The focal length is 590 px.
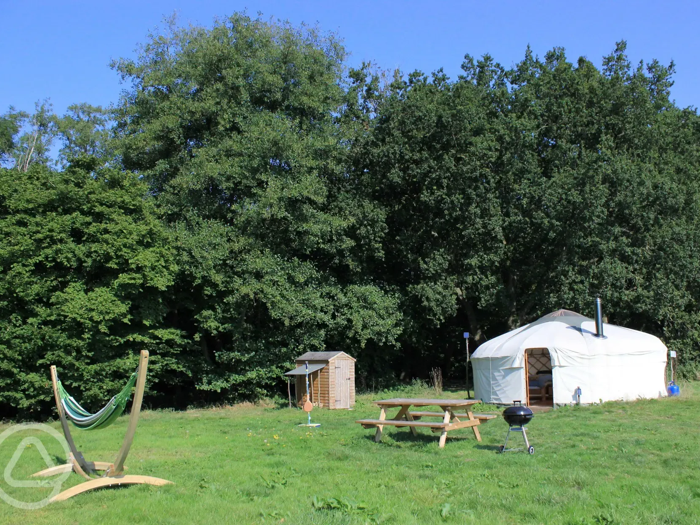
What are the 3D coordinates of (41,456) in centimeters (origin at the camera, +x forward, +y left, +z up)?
(877, 455, -286)

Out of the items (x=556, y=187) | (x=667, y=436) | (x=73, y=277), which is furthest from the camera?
(x=556, y=187)

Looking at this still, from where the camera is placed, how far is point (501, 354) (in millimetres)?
15733

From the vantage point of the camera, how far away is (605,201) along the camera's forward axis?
62.6 feet

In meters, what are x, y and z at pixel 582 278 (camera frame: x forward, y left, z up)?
(19.11, -7.55, -0.51)

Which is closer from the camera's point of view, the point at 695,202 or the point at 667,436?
the point at 667,436

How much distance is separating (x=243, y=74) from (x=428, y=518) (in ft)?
57.1

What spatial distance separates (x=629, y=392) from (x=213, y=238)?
12451 millimetres

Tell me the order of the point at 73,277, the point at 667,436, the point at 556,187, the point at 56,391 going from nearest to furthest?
the point at 56,391 → the point at 667,436 → the point at 73,277 → the point at 556,187

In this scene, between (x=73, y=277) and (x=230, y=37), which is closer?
(x=73, y=277)

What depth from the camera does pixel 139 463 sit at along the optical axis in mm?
8153

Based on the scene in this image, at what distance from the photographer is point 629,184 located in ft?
62.8

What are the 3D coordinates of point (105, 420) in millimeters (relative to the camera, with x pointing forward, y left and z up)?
(6211, 2561, -1654)

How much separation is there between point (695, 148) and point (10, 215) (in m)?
25.6

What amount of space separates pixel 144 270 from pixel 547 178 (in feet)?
44.9

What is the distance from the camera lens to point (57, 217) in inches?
625

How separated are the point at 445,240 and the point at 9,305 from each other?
538 inches

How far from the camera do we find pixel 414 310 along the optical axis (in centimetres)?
2172

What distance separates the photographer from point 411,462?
25.8 feet

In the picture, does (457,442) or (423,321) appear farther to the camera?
(423,321)

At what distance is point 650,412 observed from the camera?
12.9 meters

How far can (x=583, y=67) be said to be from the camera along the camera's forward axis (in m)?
21.6

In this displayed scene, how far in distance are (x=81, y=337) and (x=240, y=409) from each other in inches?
189
